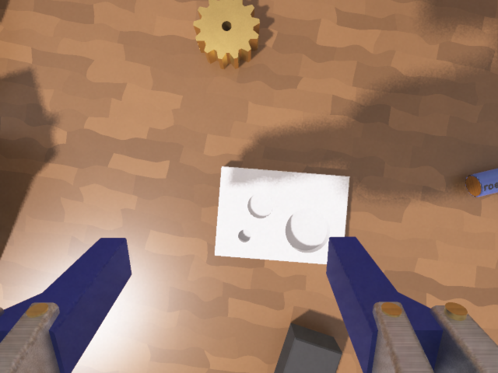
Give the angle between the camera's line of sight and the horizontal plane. 90 deg
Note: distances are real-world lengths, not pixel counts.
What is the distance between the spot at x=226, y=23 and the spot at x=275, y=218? 0.12 metres
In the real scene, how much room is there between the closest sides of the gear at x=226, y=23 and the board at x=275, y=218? 0.06 metres
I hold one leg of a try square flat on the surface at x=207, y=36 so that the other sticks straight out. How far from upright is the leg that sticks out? 1 deg
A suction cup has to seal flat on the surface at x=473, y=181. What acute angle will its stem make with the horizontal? 1 deg
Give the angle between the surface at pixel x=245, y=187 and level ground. 0 deg
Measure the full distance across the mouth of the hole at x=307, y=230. 0.03 metres
